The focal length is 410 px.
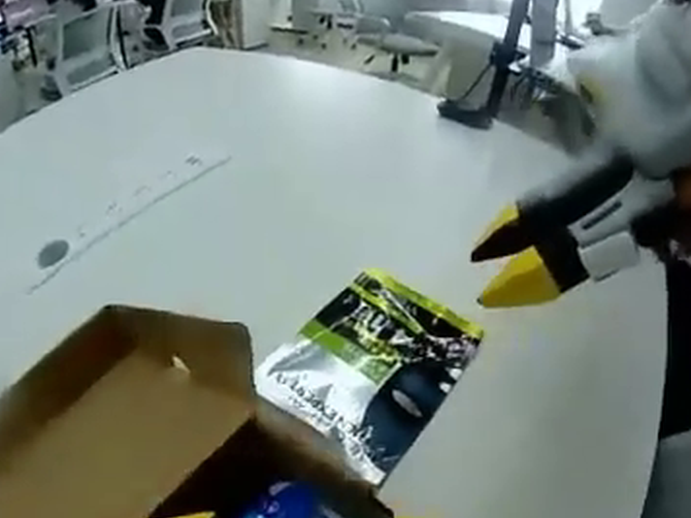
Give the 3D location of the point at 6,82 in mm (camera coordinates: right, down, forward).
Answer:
(-2087, -1289, 1787)

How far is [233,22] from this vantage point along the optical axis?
298.6cm

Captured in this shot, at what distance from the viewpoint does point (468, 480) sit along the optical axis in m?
0.237

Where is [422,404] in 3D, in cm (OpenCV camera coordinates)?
(5.6, 10.2, 27.6)

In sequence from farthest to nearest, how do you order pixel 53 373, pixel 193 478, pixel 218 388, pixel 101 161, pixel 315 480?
pixel 101 161
pixel 53 373
pixel 218 388
pixel 315 480
pixel 193 478

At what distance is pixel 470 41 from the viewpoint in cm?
180.7

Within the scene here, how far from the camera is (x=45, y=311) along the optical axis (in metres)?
0.304

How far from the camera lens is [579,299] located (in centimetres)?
38.0

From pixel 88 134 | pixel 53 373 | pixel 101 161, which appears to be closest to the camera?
pixel 53 373

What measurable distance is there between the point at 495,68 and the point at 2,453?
1.037m

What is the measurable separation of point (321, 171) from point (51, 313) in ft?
1.112

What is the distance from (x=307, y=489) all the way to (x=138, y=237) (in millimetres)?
314

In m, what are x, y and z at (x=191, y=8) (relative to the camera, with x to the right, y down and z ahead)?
(-1.009, -1.841, 2.372)

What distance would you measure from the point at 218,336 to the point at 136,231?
0.268 meters

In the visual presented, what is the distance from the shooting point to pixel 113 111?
64.3 centimetres

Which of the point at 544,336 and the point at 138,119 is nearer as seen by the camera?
the point at 544,336

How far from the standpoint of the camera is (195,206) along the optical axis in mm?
425

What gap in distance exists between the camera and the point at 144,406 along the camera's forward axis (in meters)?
0.198

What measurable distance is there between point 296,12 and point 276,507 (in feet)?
14.878

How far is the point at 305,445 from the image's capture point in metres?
0.161

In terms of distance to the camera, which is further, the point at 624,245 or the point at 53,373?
the point at 53,373

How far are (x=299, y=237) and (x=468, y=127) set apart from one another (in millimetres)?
426

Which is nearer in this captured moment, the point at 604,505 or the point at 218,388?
the point at 218,388
